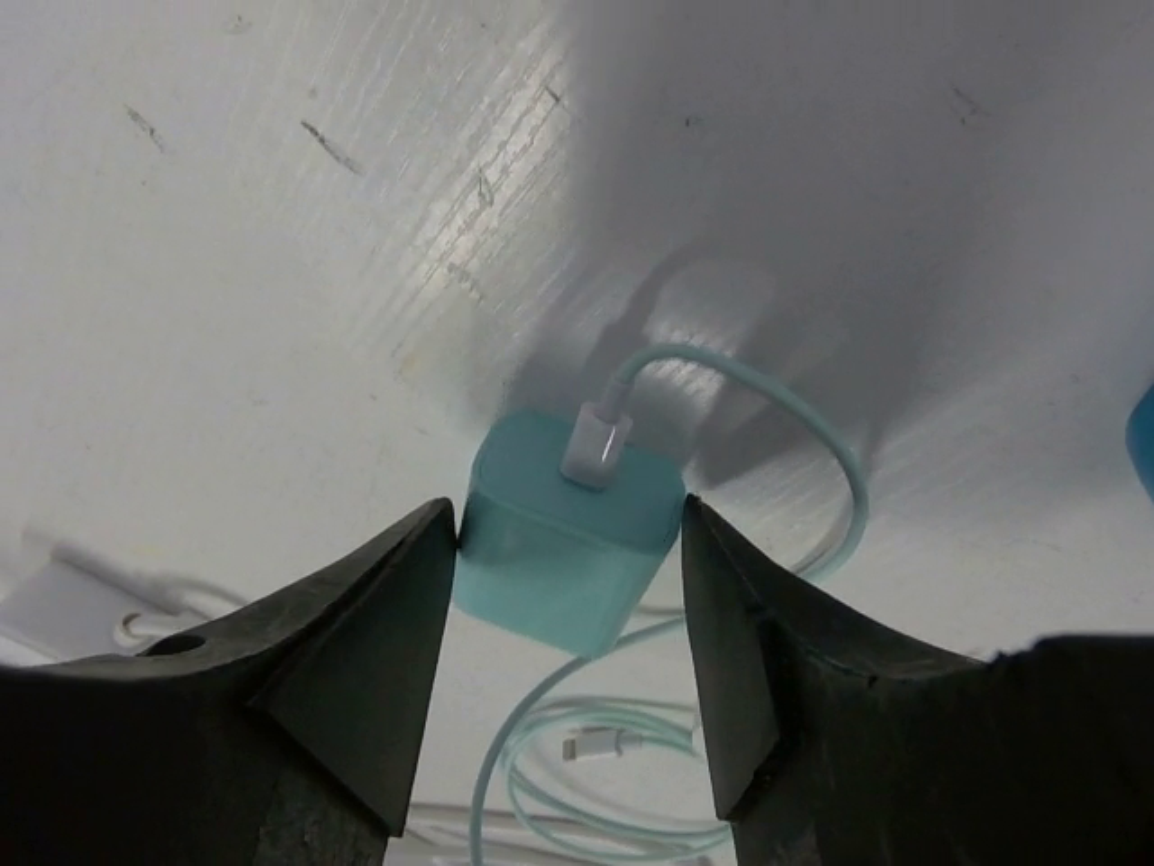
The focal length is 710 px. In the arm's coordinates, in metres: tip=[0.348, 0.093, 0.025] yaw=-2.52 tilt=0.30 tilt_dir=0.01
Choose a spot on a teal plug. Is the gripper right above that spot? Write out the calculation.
Teal plug: at (559, 558)
Going straight down, the gripper lands at: (566, 517)
Offset right in the picture ≈ 0.002 m
Offset up in the picture ≈ 0.002 m
Picture right, in the arm's axes = (cos(yaw), sin(yaw)) = (cos(-2.52), sin(-2.52)) = (-0.813, -0.582)
Picture up, in the arm's axes = (-sin(yaw), cos(yaw)) = (0.582, -0.813)
Move = offset right × picture right + offset up × picture up = 0.002 × (-0.813, -0.582) + 0.002 × (0.582, -0.813) = (0.000, -0.003) m
New position = tip + move = (0.348, 0.093) + (0.000, -0.003) = (0.348, 0.090) m
Length of the move = √(0.000² + (-0.003)²) = 0.003 m
Lined up (within 0.02 m)? 0.003 < 0.02, so yes
